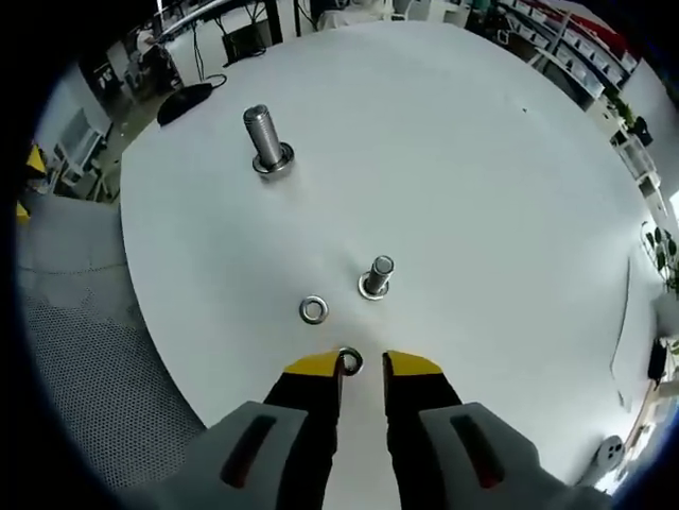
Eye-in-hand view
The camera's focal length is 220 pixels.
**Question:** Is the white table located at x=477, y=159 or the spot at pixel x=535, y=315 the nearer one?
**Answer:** spot at pixel x=535, y=315

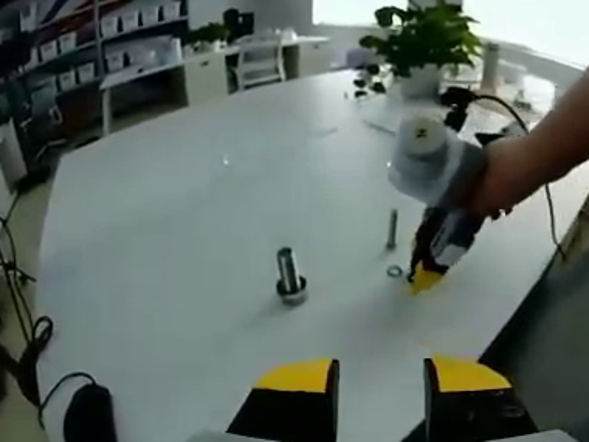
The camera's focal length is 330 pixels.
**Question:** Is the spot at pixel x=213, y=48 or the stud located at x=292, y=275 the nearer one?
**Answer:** stud located at x=292, y=275

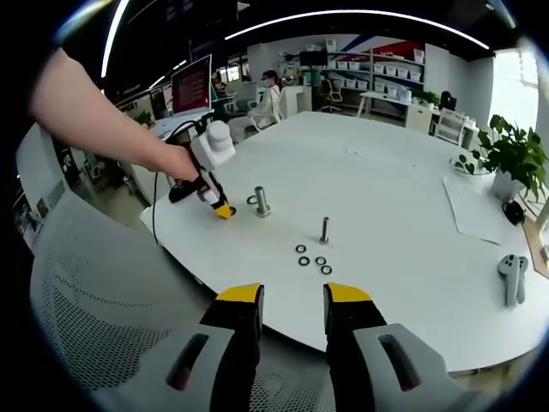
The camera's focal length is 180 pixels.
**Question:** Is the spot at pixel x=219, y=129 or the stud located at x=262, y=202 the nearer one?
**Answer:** spot at pixel x=219, y=129

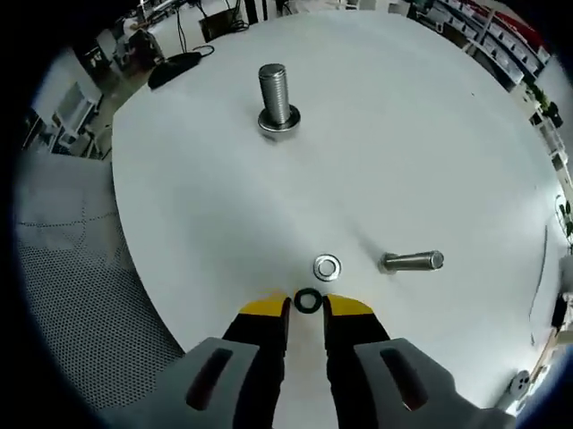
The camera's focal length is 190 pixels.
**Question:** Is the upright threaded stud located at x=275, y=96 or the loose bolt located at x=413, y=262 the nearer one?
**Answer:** loose bolt

